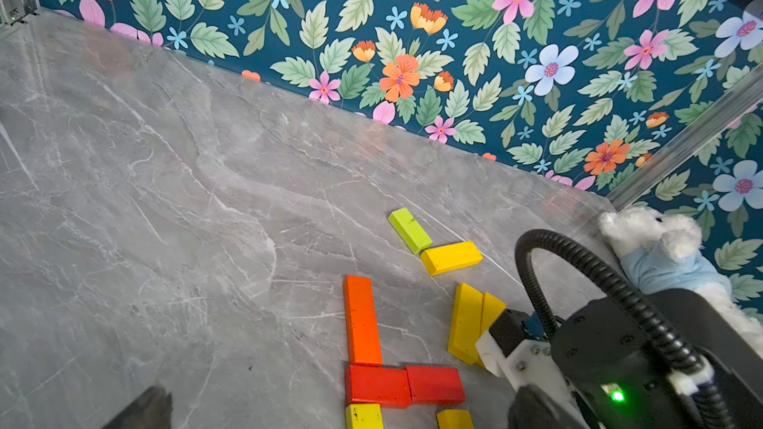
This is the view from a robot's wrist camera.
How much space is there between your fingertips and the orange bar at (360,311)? 0.274 m
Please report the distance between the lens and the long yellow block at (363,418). 0.299 m
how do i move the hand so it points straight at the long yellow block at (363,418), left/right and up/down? right by 0.013 m, then down by 0.200 m
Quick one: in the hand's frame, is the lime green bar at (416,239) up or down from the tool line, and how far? down by 0.163 m
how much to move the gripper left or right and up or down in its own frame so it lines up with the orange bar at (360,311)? right by 0.012 m, then down by 0.169 m
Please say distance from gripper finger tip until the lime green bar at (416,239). 0.382 m
